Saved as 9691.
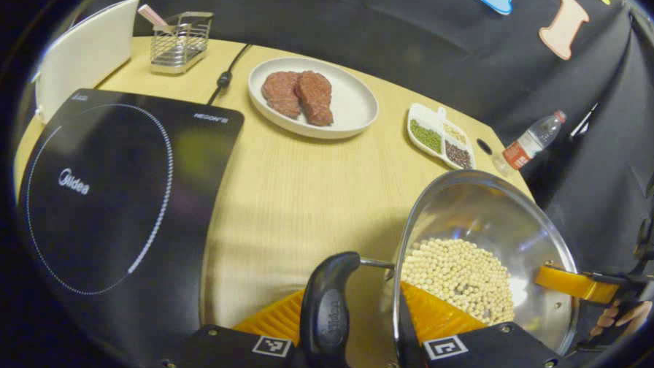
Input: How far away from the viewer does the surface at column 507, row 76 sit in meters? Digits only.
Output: 0.464
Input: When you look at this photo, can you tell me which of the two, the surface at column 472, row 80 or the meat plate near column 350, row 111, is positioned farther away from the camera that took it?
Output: surface at column 472, row 80
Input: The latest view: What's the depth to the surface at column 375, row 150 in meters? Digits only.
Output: 0.327
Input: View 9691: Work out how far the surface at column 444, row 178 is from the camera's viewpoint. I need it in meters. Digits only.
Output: 0.172
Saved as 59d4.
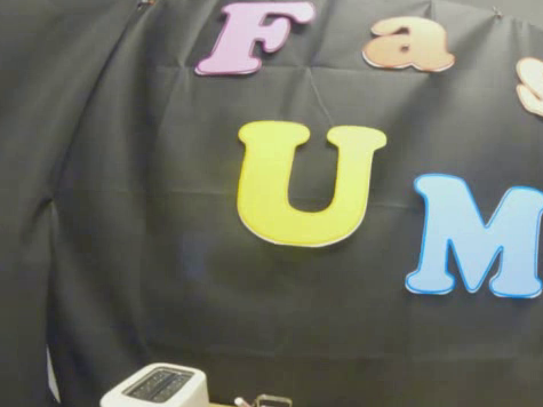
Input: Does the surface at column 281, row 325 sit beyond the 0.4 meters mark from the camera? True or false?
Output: True.
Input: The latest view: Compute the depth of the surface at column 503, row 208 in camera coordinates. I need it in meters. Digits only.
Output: 0.773
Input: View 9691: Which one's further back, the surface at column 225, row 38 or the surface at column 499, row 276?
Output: surface at column 225, row 38
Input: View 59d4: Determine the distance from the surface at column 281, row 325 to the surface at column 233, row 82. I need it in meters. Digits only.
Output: 0.712
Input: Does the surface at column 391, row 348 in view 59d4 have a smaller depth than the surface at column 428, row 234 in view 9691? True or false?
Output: False.
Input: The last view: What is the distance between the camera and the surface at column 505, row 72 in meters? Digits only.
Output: 0.853
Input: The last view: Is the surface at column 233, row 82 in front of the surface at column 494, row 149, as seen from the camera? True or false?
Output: False.
